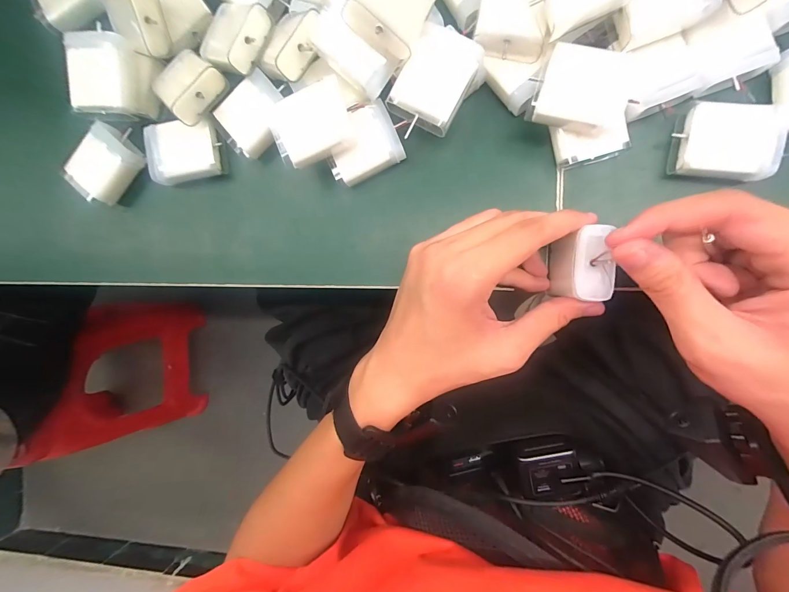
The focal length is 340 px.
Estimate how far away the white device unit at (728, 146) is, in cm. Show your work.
Opposite edges: (672, 139), (786, 139)
Physical size ≈ 7.1 cm
Size in the image = 786 - 672 = 114 px
Depth = focal length × physical size / size in the image = 340 × 7.1 / 114 = 21.2 cm
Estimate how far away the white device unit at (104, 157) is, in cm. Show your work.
Opposite edges: (125, 134), (80, 194)
Physical size ≈ 5.8 cm
Size in the image = √((125 - 80)² + (194 - 134)²) = 75 px
Depth = focal length × physical size / size in the image = 340 × 5.8 / 75 = 26.3 cm
